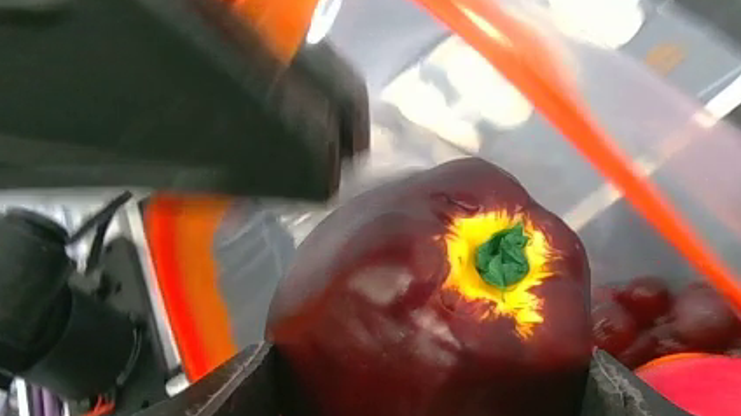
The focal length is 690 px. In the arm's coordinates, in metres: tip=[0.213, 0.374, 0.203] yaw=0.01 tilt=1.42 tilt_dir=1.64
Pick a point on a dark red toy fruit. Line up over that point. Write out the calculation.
Dark red toy fruit: pixel (434, 327)
Going straight down, the gripper lands at: (426, 370)
Offset right in the picture ~ 0.014 m
Offset up in the picture ~ -0.007 m, ignoring height (the point only appears above the landing spot because of the viewpoint)
Picture right, in the arm's axes = (cos(yaw), sin(yaw)) = (cos(0.01), sin(0.01)) = (1.000, 0.010)
Picture up, in the arm's axes = (-sin(yaw), cos(yaw)) = (-0.010, 1.000)
Move = offset right * picture right + offset up * picture up = 0.014 * (1.000, 0.010) + (-0.007) * (-0.010, 1.000) = (0.014, -0.007) m
Goal = tip + move = (0.213, 0.374) + (0.014, -0.007) = (0.227, 0.367) m
Length of the move = sqrt(0.014**2 + (-0.007)**2) = 0.016 m
Lined up before the move (within 0.02 m)? 0.016 < 0.02, so yes
